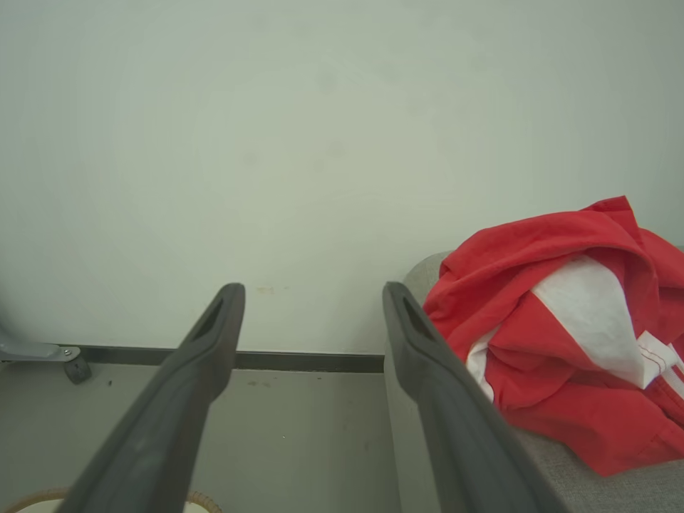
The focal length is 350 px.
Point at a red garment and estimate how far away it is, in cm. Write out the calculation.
Position in the image: (578, 314)
Opposite edges: (566, 212), (611, 474)
Apparent span = √((611 - 566)² + (474 - 212)²) = 266 px
True span ≈ 16.0 cm
Depth = focal length · true span / apparent span = 350 · 16.0 / 266 = 21.1 cm
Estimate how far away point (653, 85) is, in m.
0.433
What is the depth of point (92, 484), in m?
0.052
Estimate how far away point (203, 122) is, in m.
0.532
